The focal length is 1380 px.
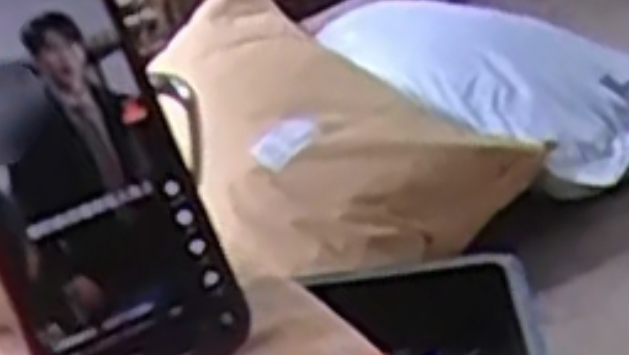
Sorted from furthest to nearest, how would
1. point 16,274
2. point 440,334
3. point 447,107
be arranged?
point 447,107
point 440,334
point 16,274

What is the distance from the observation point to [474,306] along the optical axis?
113.0 cm

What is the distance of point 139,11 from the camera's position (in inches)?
72.59

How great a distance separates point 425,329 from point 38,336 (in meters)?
0.748

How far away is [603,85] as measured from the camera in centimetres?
139.4

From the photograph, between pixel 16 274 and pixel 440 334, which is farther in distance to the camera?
pixel 440 334

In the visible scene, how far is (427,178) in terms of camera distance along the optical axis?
139.5 cm

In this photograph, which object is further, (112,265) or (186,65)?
(186,65)

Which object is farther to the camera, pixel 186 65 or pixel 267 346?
pixel 186 65

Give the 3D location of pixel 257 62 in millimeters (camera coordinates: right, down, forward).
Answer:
(-63, -128, 1544)

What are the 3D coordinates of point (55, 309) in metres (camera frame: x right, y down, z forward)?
(-0.085, 0.043, 0.459)

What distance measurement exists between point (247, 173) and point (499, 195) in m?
0.265

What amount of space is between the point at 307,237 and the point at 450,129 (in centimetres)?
21.8

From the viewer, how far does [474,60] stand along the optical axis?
1424 millimetres

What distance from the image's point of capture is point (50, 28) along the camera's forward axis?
465mm

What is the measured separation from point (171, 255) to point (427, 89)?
1.039 metres

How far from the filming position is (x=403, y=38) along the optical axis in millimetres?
1506

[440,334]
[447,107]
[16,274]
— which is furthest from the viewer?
[447,107]

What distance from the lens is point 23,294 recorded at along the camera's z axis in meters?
0.458

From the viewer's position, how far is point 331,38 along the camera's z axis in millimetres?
1592

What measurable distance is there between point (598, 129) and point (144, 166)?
98.3 centimetres

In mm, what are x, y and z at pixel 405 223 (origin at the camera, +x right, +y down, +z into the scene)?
(93, 47, 1410)

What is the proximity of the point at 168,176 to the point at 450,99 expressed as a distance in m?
1.021
